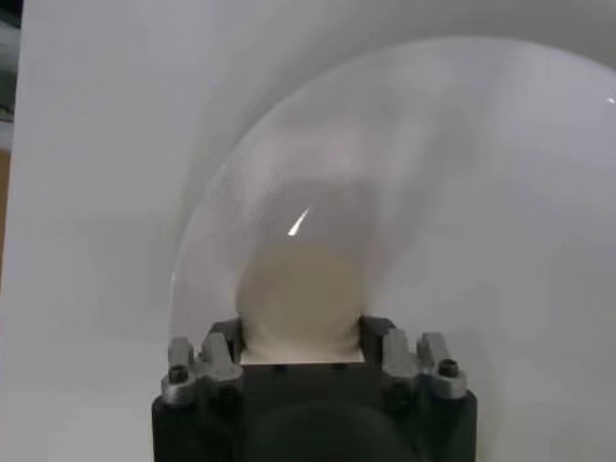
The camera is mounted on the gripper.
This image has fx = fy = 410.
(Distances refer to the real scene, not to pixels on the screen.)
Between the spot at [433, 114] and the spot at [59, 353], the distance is 10.4 inches.
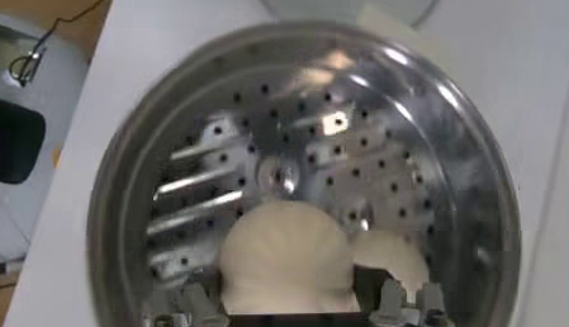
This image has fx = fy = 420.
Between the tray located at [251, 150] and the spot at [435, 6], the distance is 14.5 inches.
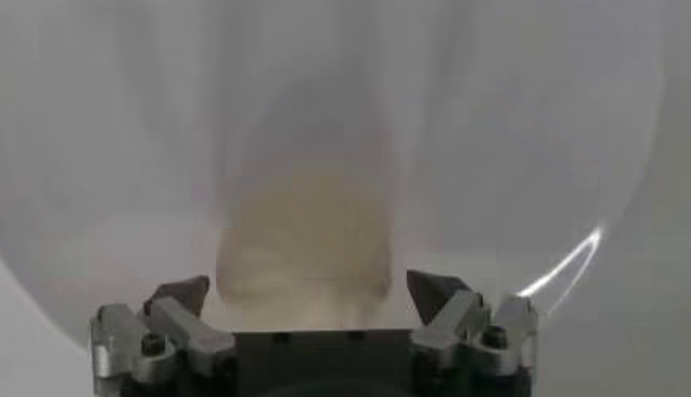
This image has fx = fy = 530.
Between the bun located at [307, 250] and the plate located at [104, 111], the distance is 4.4 inches.
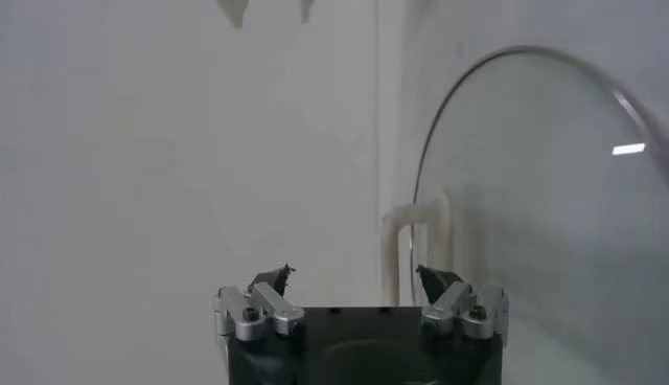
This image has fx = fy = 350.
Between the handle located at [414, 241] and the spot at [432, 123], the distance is 5.5 inches.
